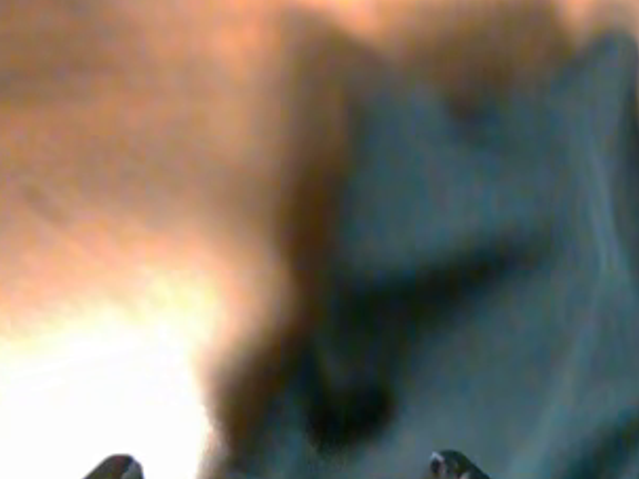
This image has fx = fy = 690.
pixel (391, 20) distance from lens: 21.7 centimeters
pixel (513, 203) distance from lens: 21.4 centimeters
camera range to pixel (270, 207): 20.4 centimeters
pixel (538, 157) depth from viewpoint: 21.8 centimeters
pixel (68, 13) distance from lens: 18.5 centimeters
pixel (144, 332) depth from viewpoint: 19.1 centimeters
